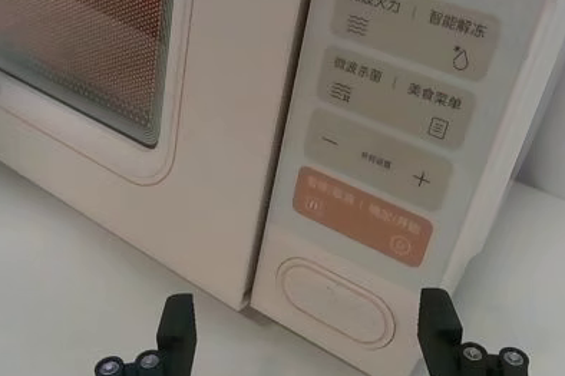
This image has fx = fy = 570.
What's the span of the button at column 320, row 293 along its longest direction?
I'd guess 2.2 inches.
